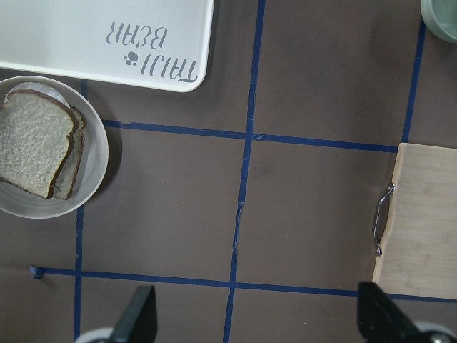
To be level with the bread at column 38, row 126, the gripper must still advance 292 mm.
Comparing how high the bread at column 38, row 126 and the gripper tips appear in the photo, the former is higher.
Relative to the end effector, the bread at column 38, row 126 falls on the left.
